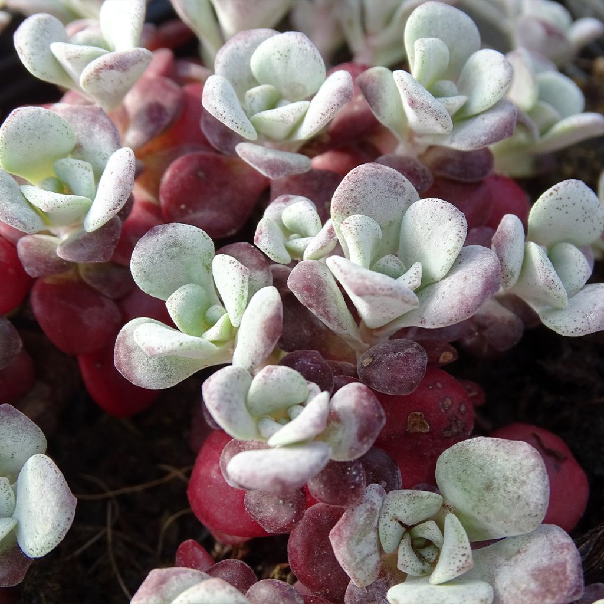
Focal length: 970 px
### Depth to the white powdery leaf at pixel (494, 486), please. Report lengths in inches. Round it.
4 inches.

